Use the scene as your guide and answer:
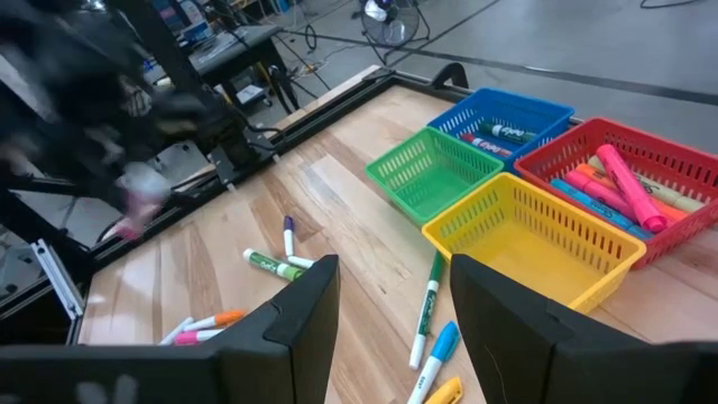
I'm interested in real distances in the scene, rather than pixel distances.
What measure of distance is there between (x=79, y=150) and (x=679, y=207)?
1.704 feet

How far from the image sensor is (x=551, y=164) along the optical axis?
397mm

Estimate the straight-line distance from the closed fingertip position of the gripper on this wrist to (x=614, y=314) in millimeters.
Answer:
280

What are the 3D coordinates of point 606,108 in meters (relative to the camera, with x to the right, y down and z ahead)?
(1.224, -0.474, 1.786)

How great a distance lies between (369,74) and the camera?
0.847 meters

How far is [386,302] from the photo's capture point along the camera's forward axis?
0.389 meters

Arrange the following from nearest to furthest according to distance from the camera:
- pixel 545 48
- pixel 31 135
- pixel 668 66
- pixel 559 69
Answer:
pixel 31 135 < pixel 668 66 < pixel 559 69 < pixel 545 48

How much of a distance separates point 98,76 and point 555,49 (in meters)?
2.757

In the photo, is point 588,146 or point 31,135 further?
point 588,146

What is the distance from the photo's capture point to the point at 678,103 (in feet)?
5.346

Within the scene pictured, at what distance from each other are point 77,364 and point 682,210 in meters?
0.425

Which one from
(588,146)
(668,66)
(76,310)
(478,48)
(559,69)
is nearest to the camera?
(588,146)

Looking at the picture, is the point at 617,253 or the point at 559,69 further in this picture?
the point at 559,69

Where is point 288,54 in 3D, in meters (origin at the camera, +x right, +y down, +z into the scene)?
(-0.826, -1.745, 4.232)

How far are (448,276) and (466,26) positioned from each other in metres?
3.499

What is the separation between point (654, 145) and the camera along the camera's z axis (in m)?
0.346

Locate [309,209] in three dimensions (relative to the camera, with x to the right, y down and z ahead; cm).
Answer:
(-7.9, 0.8, 57.2)

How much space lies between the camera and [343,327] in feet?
1.268

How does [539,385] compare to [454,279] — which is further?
[454,279]

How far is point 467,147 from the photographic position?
0.435 meters

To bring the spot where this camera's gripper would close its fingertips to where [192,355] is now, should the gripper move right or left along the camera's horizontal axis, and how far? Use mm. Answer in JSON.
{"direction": "left", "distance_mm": 27}

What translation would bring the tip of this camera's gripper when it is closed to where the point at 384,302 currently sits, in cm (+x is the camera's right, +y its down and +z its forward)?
(1.6, 8.7, 28.0)

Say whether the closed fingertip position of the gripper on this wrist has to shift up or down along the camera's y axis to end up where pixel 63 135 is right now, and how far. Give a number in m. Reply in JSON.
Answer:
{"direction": "up", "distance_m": 0.073}

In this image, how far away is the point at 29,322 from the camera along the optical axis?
66.5cm

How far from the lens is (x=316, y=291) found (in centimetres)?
8.0

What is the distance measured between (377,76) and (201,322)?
0.621 m

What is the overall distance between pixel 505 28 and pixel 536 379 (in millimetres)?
3426
